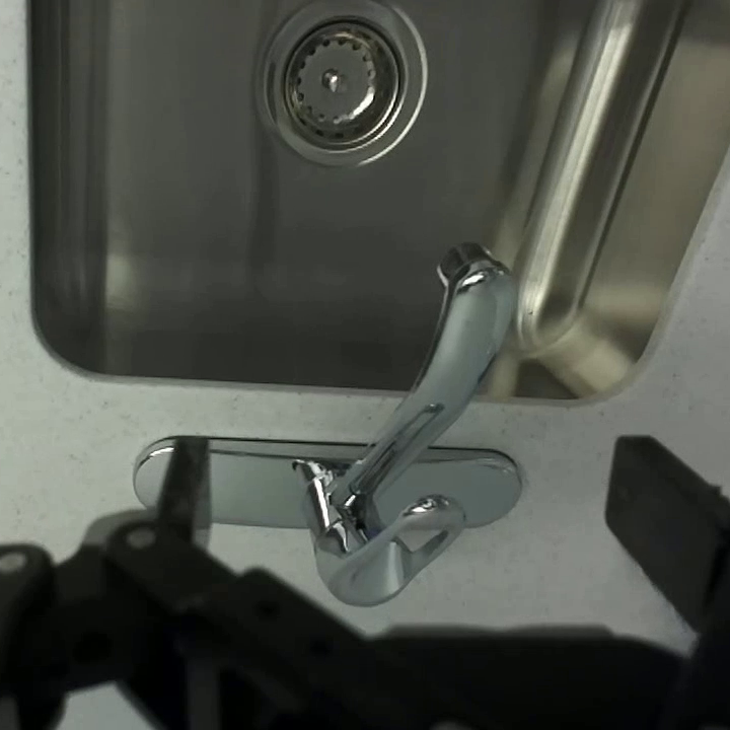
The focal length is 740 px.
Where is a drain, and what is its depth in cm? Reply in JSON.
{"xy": [344, 69], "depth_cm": 52.8}
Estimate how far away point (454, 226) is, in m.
0.578
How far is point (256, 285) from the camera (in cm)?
58.3
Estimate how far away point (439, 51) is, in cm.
52.1
